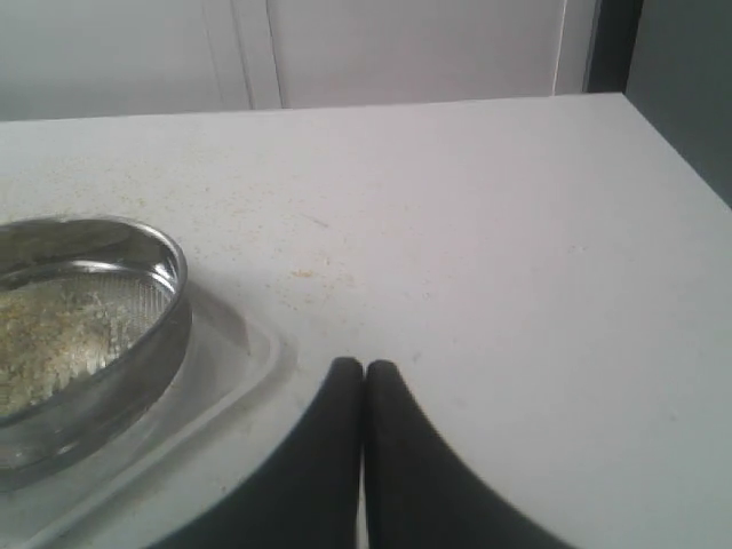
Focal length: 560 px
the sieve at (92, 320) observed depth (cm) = 36.7
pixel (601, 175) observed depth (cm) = 51.6
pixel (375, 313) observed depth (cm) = 38.0
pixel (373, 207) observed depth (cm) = 49.5
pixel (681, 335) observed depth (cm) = 34.8
